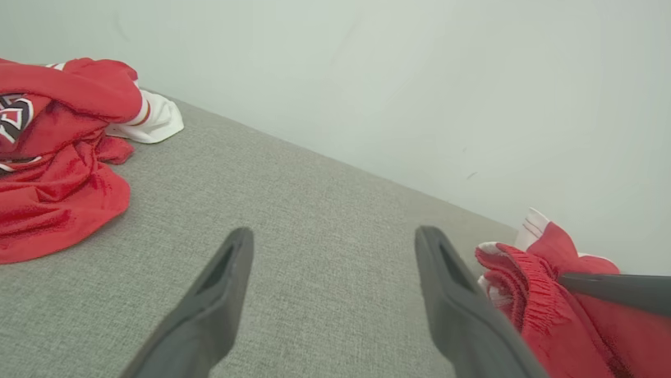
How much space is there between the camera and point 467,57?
59.8cm

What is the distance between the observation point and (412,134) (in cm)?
64.4

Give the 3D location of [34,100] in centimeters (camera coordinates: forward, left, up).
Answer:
(26.5, 20.1, 5.9)

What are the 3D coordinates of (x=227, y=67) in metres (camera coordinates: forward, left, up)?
(0.615, 0.161, 0.181)

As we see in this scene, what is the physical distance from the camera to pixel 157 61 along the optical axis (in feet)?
2.018

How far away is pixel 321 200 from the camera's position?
36.8cm

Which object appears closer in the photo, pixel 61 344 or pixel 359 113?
pixel 61 344

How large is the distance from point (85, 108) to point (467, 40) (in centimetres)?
49.9

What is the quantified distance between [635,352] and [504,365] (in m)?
0.249

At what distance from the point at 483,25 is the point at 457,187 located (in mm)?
247

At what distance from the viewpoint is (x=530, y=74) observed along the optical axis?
1.977 ft

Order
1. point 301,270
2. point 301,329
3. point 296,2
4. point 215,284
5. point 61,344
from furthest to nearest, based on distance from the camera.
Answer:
point 296,2 > point 301,270 > point 301,329 > point 61,344 > point 215,284

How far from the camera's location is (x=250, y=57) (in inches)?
23.96

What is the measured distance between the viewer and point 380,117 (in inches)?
25.00

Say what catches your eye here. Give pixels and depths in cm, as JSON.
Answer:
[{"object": "shorts", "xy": [591, 350], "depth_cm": 24.5}]

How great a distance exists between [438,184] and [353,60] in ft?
0.800

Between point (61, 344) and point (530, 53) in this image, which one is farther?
point (530, 53)

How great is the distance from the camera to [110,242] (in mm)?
238
